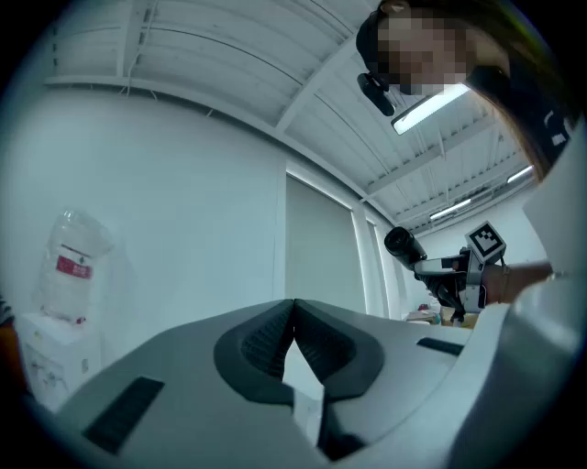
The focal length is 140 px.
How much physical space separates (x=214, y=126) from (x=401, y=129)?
1.925m

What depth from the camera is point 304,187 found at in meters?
1.833

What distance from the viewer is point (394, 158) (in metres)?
1.771

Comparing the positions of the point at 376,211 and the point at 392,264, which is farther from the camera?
the point at 376,211

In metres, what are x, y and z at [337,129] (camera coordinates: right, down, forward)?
(0.543, -1.288, 1.437)

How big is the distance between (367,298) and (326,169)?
2.082 meters

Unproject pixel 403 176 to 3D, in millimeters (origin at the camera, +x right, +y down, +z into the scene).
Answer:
(1832, -961, 1879)

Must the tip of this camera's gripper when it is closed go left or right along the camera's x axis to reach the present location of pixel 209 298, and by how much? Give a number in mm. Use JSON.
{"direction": "left", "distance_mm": 471}

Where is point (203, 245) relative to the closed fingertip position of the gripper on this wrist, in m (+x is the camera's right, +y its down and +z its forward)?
(-0.538, 0.021, 0.612)

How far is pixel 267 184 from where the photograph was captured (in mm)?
1183

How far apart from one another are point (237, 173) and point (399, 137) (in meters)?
2.154

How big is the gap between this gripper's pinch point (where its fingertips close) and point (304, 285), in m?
1.303

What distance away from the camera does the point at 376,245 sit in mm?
2663

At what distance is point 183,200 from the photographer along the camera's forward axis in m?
0.722

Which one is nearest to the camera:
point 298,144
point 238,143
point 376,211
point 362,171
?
point 238,143

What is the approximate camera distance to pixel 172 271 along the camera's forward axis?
581mm

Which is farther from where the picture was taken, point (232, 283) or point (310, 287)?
point (310, 287)

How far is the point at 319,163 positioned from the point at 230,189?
1259 millimetres

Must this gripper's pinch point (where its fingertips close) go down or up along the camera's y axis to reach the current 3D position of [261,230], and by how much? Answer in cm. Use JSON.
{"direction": "up", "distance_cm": 7.5}

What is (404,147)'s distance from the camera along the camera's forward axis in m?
1.560

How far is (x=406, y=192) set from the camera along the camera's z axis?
2.498 m

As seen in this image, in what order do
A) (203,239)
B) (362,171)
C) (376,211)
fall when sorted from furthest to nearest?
(376,211) → (362,171) → (203,239)

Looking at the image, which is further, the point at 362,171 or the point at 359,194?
the point at 359,194

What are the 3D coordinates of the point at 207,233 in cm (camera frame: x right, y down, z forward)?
(-52.4, -0.1, 76.2)

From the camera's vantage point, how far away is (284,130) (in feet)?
4.208

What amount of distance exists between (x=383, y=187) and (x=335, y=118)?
147.6 cm

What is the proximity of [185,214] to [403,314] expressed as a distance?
13.314ft
